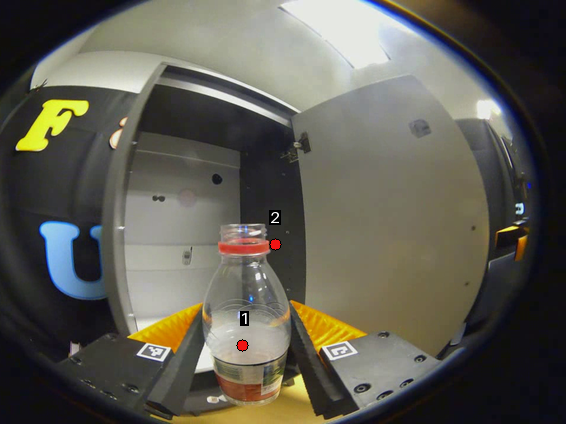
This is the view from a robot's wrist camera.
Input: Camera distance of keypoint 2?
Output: 47.3 centimeters.
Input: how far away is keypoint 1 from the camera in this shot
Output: 8.6 centimeters.
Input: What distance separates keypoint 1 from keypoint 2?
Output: 38.7 centimeters.
